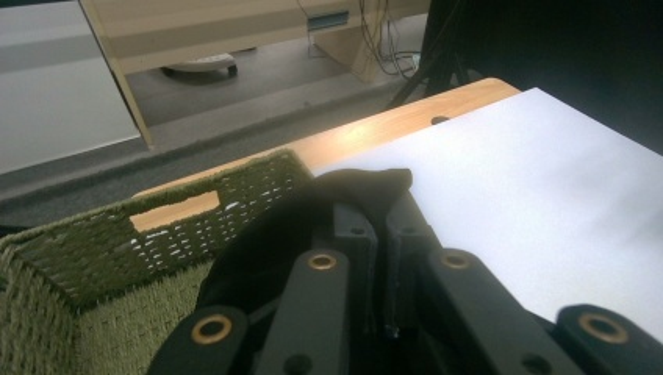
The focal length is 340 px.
What distance separates the basket seen at x=71, y=264 from the camera? (Unit: meters)
=> approximately 0.306 m
Which of these is closer to the viewer: the point at x=463, y=57 or the point at x=91, y=171?
=> the point at x=91, y=171
Estimate, in the real 3D scene, the distance from the point at x=438, y=152 to the basket seen at x=71, y=264. (Unit: meters)
=> approximately 0.500 m
